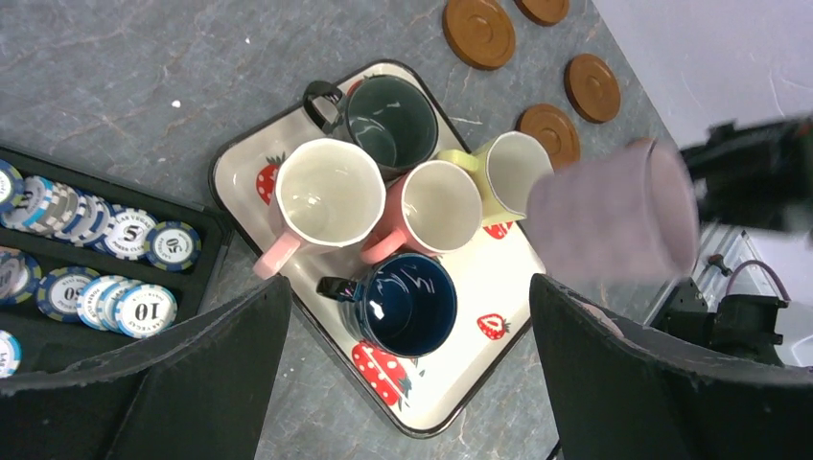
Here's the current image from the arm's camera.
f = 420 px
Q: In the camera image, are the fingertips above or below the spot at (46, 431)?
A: Above.
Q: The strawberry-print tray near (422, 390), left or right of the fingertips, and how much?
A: Right by 1.2 centimeters.
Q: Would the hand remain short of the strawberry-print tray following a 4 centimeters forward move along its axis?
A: Yes.
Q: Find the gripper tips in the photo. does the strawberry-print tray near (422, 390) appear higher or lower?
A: Lower.
